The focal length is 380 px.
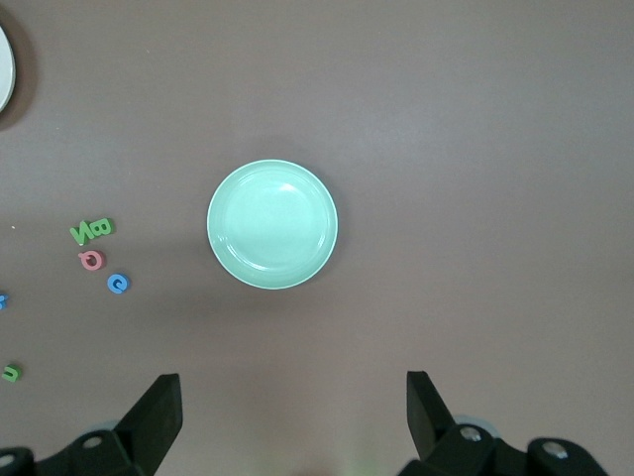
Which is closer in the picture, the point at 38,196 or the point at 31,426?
the point at 38,196

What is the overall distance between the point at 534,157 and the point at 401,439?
517mm

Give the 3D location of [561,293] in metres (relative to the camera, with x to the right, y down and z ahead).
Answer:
(0.395, 0.087, 0.620)

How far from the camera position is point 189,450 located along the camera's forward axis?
0.67 metres

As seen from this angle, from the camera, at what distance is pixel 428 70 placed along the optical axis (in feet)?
1.87

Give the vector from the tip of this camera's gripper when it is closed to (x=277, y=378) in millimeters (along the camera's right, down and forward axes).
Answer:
(-59, 174, 482)

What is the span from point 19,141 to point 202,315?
0.39m

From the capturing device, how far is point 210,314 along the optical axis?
24.79 inches

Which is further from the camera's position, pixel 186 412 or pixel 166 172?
pixel 186 412

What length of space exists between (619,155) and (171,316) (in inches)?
29.69

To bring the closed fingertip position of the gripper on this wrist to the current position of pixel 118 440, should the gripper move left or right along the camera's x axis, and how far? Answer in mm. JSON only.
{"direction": "left", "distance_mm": 46}

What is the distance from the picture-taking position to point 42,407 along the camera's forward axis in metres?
0.66

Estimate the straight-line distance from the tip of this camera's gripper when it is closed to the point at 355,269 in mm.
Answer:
458

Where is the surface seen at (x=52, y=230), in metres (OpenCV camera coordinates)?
(-0.428, -0.015, 0.611)

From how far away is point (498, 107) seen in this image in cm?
57.7

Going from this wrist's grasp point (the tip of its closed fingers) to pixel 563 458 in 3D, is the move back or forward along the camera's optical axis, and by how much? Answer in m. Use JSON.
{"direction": "back", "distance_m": 0.073}

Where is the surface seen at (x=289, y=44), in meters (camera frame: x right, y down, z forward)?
(-0.044, -0.290, 0.566)

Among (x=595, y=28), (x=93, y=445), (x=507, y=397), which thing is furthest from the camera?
(x=507, y=397)

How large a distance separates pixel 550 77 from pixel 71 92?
2.375ft

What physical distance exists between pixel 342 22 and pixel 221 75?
0.20m

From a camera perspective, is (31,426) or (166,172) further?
(31,426)

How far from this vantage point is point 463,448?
0.10m

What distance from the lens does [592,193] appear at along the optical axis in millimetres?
595

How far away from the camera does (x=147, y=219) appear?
607 millimetres

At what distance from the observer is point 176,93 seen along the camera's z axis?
57.8cm

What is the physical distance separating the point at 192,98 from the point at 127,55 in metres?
0.12

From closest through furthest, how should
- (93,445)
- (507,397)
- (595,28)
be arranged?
(93,445) < (595,28) < (507,397)
